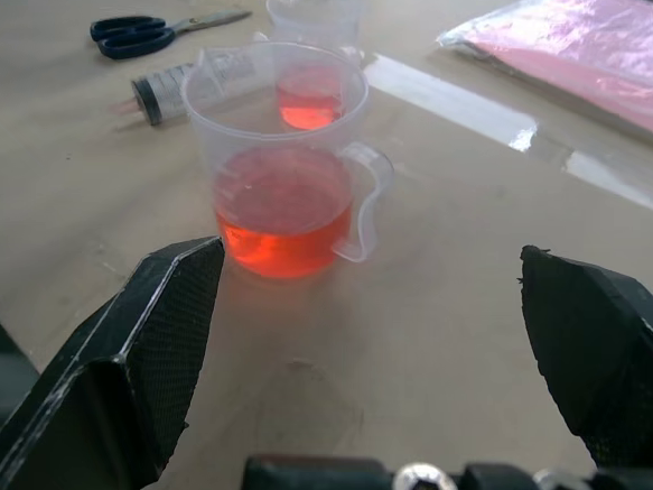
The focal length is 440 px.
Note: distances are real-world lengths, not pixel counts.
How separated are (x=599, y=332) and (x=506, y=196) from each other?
9.09 inches

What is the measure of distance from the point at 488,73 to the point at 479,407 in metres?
0.32

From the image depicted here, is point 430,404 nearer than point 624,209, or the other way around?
point 430,404

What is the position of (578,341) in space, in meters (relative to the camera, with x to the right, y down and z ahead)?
(0.044, 0.017, 0.078)

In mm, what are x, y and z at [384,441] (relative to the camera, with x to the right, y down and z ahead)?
(24, 80, 182)

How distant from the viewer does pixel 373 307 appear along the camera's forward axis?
223mm

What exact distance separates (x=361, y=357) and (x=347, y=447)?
0.133ft

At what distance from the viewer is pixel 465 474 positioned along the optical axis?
57mm

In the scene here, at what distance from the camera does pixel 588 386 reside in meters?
0.07

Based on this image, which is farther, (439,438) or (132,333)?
(439,438)

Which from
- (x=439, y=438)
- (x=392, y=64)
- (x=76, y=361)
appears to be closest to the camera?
(x=76, y=361)

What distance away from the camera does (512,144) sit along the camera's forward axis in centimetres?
33.0

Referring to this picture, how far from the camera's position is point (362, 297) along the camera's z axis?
22.7cm

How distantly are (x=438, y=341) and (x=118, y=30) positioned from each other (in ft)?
1.20

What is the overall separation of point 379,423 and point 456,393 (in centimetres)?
3.7

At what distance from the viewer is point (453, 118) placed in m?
0.35

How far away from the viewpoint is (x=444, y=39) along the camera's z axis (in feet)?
1.43

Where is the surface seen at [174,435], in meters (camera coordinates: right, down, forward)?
(-0.025, 0.031, 0.072)

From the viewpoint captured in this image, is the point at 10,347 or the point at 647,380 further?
the point at 10,347

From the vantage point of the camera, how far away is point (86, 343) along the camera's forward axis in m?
0.06

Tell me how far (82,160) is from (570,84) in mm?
387

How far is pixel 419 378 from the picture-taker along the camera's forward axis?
0.20m

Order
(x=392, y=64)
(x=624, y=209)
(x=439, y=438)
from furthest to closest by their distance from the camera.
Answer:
(x=392, y=64)
(x=624, y=209)
(x=439, y=438)
